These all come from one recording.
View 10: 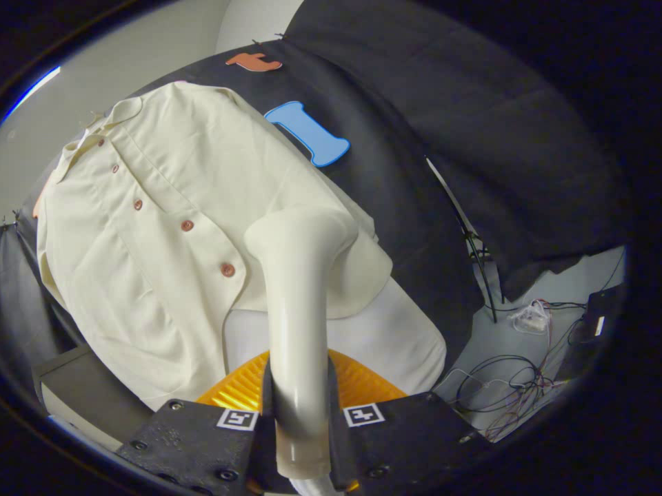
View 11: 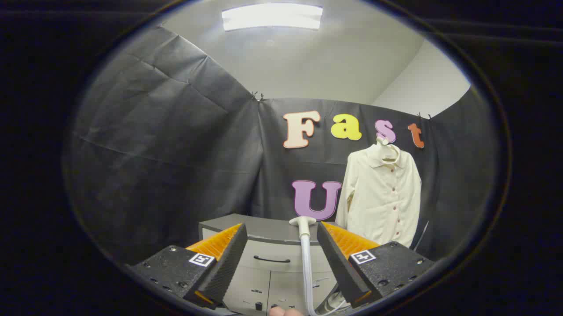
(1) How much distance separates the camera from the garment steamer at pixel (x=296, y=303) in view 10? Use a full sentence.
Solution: Seen from the camera, the garment steamer at pixel (x=296, y=303) in view 10 lies at a depth of 4.7 inches.
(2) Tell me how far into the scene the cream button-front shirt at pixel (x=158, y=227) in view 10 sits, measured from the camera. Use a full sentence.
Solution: The cream button-front shirt at pixel (x=158, y=227) in view 10 lies at roughly 7.5 inches from the camera.
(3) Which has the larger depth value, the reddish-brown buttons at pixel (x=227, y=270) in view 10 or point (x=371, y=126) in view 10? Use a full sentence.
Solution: Between the reddish-brown buttons at pixel (x=227, y=270) in view 10 and point (x=371, y=126) in view 10, the object deeper in the scene is point (x=371, y=126) in view 10.
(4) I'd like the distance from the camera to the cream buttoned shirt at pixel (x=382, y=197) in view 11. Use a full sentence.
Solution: From the lens, the cream buttoned shirt at pixel (x=382, y=197) in view 11 is about 19.3 inches away.
